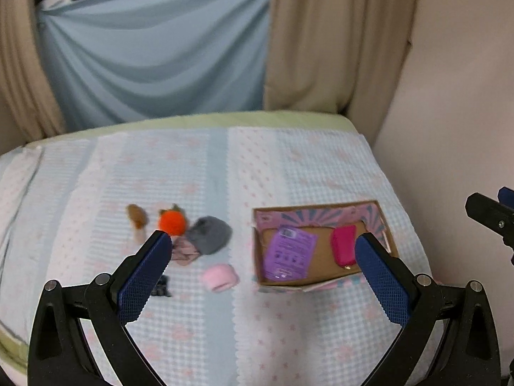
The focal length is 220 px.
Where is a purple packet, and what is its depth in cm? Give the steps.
Location: (292, 251)
Opposite edges: (266, 249), (310, 261)
Span in pixels = sqrt((310 - 266)**2 + (261 - 249)**2) = 46 px
Actual span ~ 11.0 cm
Distance from the camera = focal length * actual span / span in pixels = 220 * 11.0 / 46 = 52.6 cm
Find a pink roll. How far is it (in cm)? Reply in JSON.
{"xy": [219, 276], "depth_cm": 47.3}
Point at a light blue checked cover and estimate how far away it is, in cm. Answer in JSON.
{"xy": [246, 337], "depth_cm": 38.2}
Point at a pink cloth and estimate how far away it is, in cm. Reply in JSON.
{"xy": [184, 254], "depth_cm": 46.6}
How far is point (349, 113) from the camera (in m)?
0.875
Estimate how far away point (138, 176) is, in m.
0.658
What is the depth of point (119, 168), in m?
0.676
